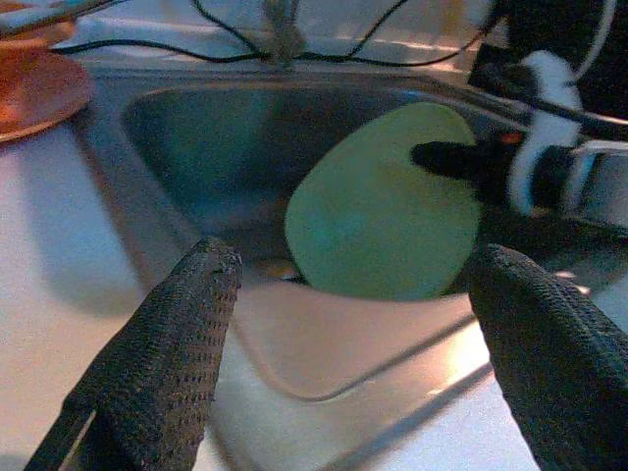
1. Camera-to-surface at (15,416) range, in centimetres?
Around 11 centimetres
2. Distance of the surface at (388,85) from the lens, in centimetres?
Around 56 centimetres
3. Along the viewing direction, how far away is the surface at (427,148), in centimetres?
Around 36 centimetres
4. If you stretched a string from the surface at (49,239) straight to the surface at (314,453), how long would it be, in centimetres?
Around 15 centimetres
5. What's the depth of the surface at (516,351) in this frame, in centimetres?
Around 8 centimetres
